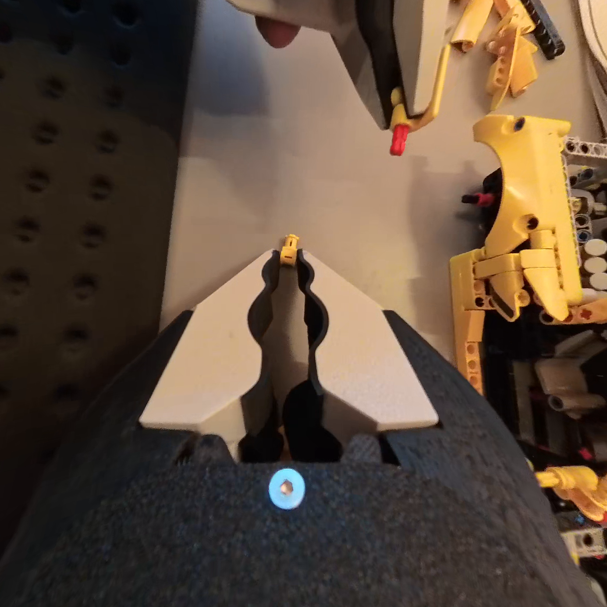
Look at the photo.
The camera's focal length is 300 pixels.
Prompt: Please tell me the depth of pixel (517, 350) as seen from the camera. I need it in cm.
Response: 16.0

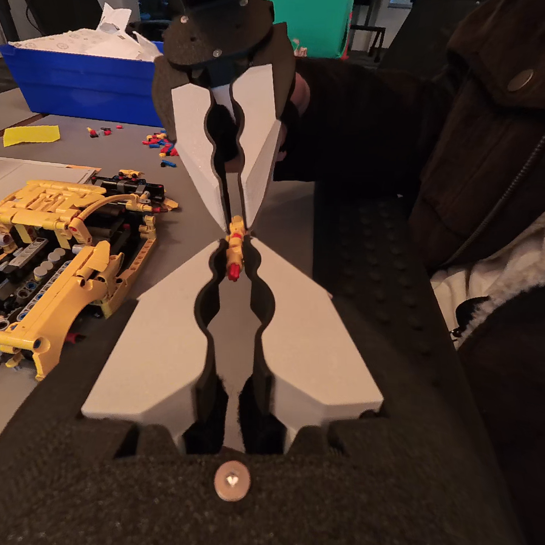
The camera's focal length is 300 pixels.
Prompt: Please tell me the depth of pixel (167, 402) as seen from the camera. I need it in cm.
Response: 6.4

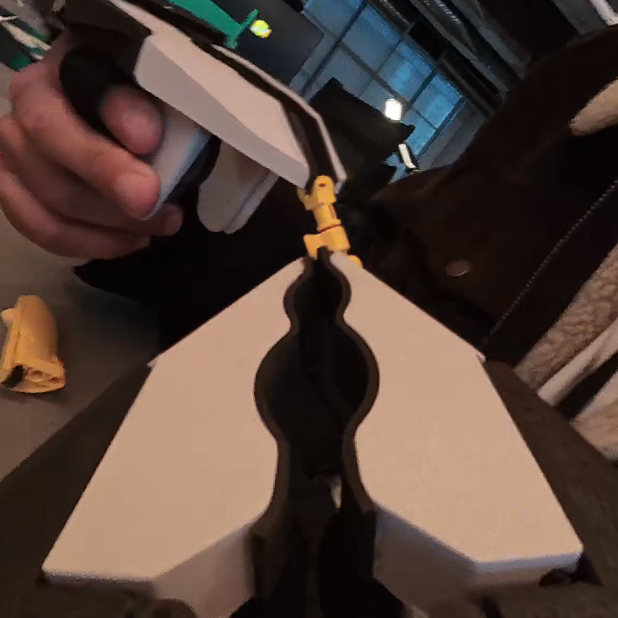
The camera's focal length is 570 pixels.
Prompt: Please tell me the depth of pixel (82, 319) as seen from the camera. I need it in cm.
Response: 34.1

